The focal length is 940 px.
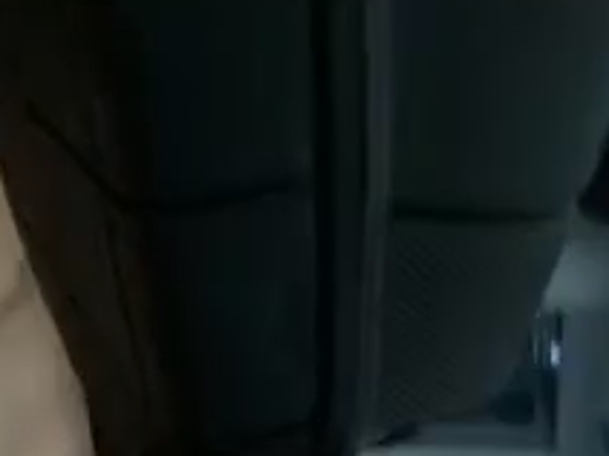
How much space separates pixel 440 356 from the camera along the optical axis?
4.08 inches

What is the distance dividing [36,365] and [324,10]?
0.56 meters

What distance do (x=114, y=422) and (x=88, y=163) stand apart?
3.3 cm

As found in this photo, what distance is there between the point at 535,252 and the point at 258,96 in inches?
1.44

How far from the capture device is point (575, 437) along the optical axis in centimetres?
528.7

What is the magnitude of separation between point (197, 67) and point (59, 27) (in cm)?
1.4

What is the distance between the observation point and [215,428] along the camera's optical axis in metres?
0.09

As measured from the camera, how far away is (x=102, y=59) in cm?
8.2

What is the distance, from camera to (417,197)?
95mm

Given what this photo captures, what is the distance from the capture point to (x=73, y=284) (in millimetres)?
103

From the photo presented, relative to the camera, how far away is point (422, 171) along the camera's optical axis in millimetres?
94

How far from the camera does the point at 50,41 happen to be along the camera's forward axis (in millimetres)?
89

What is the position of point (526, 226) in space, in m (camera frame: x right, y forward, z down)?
(0.023, 0.102, 0.000)

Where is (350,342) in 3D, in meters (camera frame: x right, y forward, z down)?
(0.004, 0.096, 0.012)

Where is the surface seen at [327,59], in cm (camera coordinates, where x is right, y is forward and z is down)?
(0.2, 8.7, -1.5)

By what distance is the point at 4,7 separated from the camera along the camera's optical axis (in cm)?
9.6

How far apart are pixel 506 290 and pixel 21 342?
523 millimetres

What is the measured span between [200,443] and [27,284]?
1.741ft
